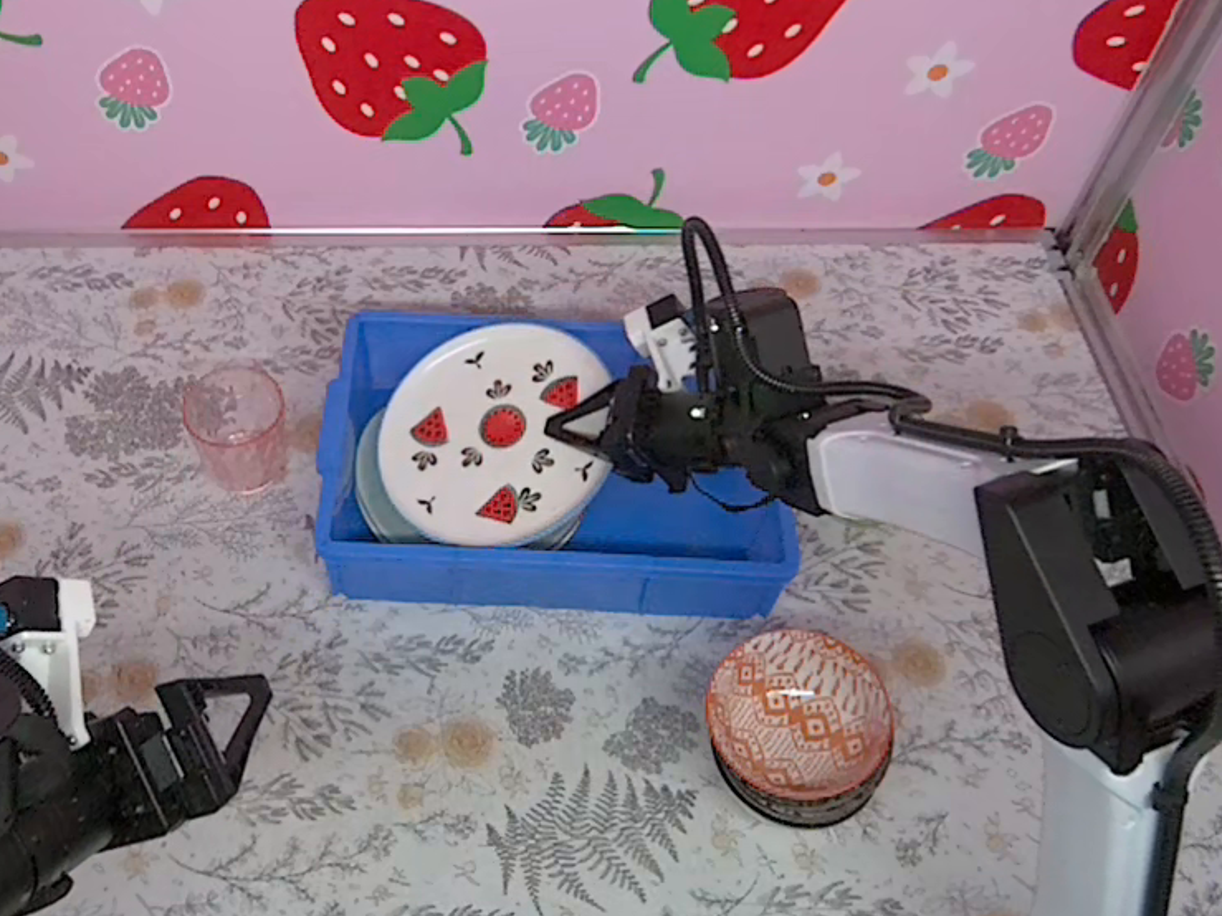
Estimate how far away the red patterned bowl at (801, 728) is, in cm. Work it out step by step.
Real size ~ 12.8 cm
Edge pixels: (801, 630), (801, 827)
Apparent size = 827 - 630 = 197 px
Focal length ~ 1210 px
Distance = focal length * real size / apparent size = 1210 * 12.8 / 197 = 78.6 cm
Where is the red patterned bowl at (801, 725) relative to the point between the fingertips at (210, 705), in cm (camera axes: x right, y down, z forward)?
38.4, 5.2, 13.0
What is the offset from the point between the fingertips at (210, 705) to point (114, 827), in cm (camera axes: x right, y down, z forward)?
-2.9, 3.3, -10.0
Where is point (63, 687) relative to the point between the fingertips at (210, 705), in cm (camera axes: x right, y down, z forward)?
-5.9, -3.4, -8.5
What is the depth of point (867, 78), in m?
1.138
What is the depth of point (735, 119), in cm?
117.5
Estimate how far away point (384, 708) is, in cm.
92.9
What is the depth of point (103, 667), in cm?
94.6
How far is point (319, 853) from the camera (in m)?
0.857
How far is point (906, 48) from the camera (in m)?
1.120
